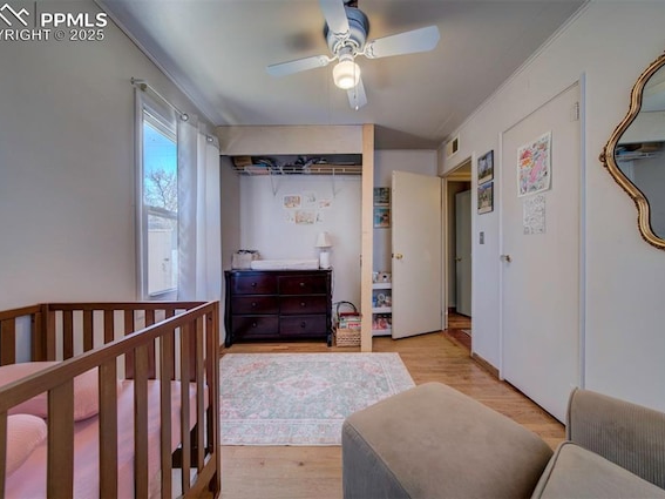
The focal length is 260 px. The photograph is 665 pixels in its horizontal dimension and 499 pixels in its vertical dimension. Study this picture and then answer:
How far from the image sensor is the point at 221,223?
9.30 feet

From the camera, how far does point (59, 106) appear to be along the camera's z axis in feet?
3.94

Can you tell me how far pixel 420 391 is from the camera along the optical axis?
1.06 metres

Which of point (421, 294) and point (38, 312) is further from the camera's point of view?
point (421, 294)

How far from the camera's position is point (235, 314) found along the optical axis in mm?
2875

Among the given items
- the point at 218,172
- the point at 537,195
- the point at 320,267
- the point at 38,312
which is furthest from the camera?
the point at 320,267

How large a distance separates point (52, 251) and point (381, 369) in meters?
2.23

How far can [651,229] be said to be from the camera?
108 centimetres

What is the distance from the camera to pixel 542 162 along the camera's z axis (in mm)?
1673

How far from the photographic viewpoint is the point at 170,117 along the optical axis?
1971 millimetres

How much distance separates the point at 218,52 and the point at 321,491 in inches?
98.0

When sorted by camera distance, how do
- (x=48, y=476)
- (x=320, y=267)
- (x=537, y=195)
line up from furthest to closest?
(x=320, y=267), (x=537, y=195), (x=48, y=476)

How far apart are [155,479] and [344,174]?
10.0 feet

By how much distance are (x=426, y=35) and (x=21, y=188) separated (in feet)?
6.20

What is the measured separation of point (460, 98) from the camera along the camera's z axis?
225 cm

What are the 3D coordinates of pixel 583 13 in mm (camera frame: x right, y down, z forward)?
(1309, -1229, 1368)

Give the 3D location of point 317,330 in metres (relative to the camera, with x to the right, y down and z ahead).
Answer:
(-0.17, 0.89, 2.92)

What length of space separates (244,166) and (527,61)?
267 cm

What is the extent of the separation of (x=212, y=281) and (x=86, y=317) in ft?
3.85

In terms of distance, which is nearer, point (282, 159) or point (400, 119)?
point (400, 119)

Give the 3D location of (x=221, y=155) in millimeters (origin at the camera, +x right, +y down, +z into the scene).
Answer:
(-1190, -1001, 2846)

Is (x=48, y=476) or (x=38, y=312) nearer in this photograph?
(x=48, y=476)

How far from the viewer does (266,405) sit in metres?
1.78
